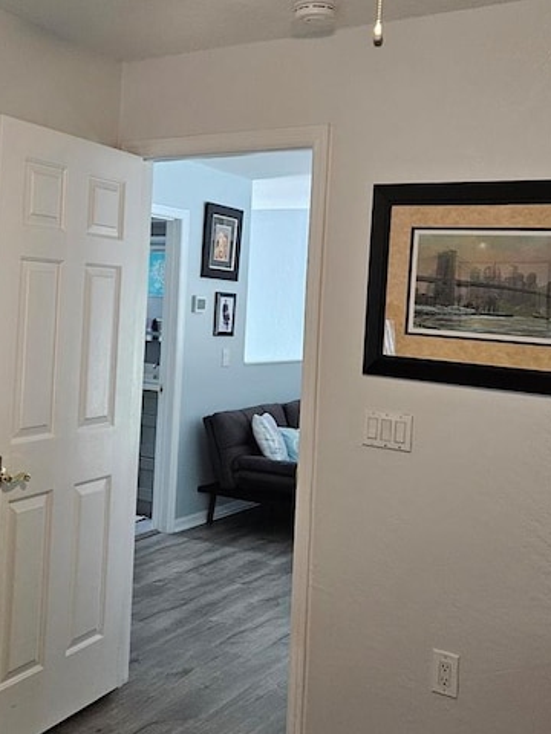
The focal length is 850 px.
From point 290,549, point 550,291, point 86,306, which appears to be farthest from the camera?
point 290,549

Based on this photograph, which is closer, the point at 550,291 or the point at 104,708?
the point at 550,291

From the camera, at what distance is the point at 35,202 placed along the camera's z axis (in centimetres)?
269

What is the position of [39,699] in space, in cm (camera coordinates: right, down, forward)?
(-81, 113, 292)

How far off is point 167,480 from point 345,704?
9.58 feet

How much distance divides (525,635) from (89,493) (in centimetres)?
152

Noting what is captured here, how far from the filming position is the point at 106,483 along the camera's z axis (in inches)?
124

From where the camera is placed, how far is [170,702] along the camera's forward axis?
331 centimetres

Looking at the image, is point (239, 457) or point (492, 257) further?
point (239, 457)

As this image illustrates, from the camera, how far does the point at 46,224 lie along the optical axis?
274 cm

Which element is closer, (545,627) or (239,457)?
(545,627)

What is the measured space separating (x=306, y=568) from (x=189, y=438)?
115 inches

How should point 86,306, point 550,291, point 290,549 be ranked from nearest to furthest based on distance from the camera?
point 550,291, point 86,306, point 290,549

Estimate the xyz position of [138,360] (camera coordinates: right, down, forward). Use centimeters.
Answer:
(-53, -3, 327)

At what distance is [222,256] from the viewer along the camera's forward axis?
19.3ft

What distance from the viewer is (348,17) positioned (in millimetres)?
2678

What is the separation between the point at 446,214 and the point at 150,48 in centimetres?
128

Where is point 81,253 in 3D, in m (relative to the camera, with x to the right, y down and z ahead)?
(-0.67, -0.40, 2.90)

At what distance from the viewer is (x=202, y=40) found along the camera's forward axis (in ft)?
9.65

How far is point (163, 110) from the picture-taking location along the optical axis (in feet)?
10.4

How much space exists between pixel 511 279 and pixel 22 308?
152 centimetres

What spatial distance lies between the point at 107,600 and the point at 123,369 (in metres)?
0.87

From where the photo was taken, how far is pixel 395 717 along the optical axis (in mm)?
2792
